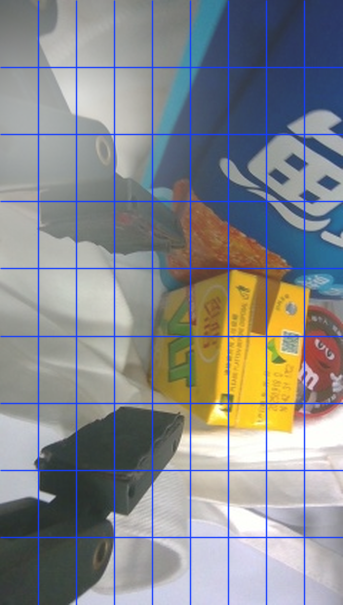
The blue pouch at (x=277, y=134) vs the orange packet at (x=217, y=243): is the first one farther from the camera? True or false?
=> false
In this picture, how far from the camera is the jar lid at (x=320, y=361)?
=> about 0.174 meters
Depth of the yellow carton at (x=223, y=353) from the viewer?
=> about 0.125 meters
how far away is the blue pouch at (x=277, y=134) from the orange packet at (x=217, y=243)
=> about 0.063 meters
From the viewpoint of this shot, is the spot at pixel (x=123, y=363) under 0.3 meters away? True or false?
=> true
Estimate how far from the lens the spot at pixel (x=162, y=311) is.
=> about 0.206 meters
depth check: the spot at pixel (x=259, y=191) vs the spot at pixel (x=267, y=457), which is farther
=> the spot at pixel (x=267, y=457)
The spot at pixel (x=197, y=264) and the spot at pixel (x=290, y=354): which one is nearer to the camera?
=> the spot at pixel (x=290, y=354)
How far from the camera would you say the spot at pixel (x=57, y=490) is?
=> about 0.074 meters
